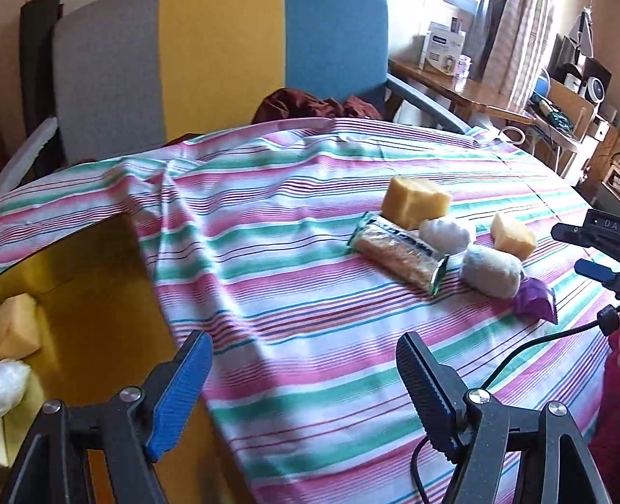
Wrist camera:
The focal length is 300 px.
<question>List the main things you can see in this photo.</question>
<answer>There are black and blue gripper jaws, a gold container, a wrapped bar, several tan blocks, white items, a purple item, a covered table, a chair and a side table with things on it.</answer>
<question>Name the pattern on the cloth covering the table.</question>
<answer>multicoloured stripes</answer>
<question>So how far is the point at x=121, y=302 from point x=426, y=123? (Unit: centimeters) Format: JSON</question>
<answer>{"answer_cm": 163.2}</answer>
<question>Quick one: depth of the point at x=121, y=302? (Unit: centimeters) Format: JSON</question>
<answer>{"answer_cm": 23.6}</answer>
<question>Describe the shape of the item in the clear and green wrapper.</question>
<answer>It is a long, flat, rectangular bar.</answer>
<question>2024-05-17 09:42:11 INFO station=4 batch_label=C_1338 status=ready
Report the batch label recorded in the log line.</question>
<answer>The batch label is C_1338.</answer>
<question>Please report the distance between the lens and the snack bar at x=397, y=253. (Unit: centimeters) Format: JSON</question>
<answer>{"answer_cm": 29.1}</answer>
